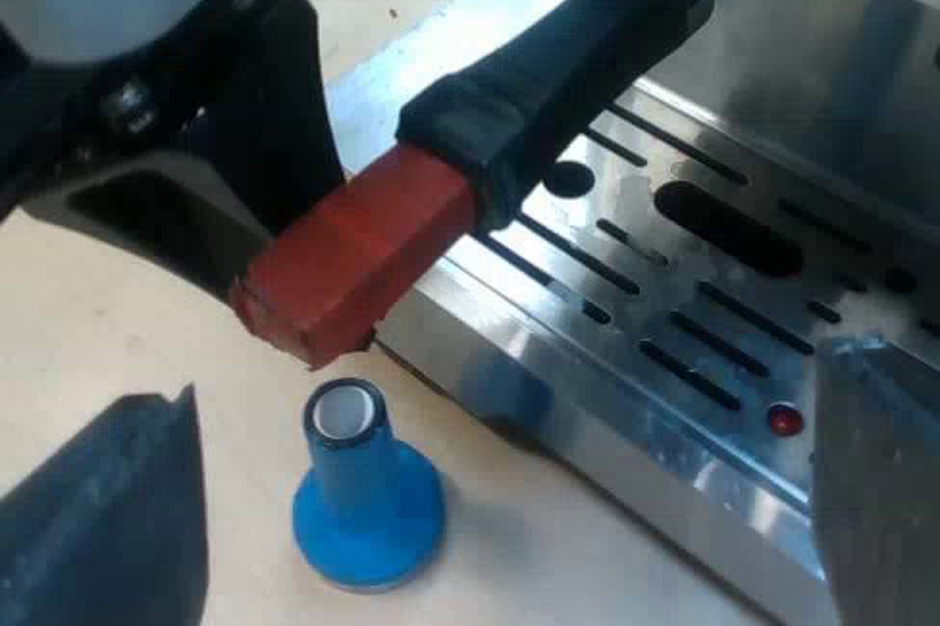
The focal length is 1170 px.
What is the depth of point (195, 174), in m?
0.207
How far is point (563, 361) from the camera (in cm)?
37.0
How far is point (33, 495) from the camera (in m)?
0.087
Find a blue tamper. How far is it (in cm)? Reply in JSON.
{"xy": [363, 492], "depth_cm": 35.3}
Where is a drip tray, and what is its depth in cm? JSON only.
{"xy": [713, 280], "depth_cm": 38.5}
